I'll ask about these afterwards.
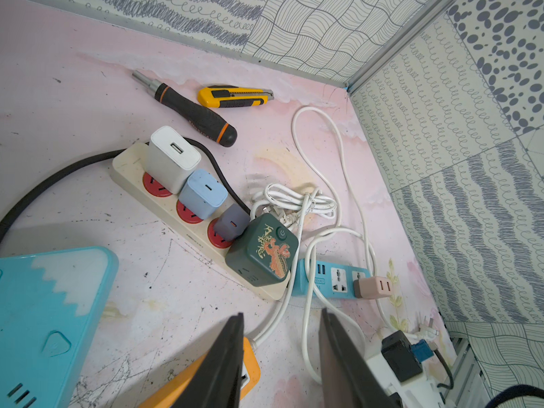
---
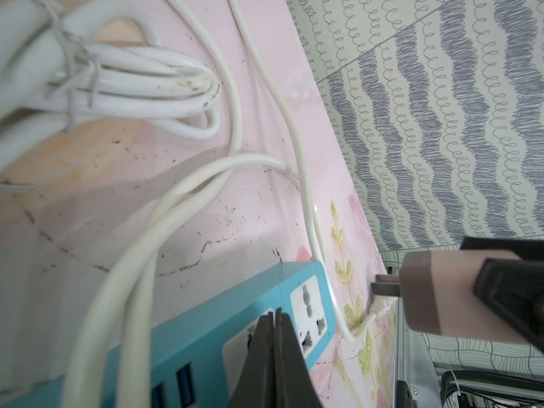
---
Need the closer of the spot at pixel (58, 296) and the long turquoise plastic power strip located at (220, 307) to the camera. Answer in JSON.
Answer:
{"answer": "spot at pixel (58, 296)"}
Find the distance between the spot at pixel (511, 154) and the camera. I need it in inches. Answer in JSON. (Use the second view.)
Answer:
{"answer_in": 13.2}
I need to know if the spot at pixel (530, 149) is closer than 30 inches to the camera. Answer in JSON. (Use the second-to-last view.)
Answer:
{"answer": true}
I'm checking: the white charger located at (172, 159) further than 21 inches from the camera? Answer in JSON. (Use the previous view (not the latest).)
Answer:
{"answer": false}
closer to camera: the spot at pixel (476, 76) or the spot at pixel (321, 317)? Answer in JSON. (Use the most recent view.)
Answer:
{"answer": "spot at pixel (321, 317)"}
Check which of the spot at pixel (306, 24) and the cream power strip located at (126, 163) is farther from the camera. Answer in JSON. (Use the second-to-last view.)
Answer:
{"answer": "spot at pixel (306, 24)"}
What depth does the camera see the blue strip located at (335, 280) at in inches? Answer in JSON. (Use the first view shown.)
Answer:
{"answer_in": 14.2}
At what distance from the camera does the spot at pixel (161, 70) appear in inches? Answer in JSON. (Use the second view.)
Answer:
{"answer_in": 4.0}
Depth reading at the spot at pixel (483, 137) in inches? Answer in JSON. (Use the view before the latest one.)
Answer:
{"answer_in": 19.5}
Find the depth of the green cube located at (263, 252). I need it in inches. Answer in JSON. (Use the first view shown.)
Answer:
{"answer_in": 9.5}
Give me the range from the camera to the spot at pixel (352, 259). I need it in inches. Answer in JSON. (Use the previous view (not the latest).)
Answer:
{"answer_in": 17.5}
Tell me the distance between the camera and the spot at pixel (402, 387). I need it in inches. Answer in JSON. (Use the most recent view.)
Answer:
{"answer_in": 12.7}
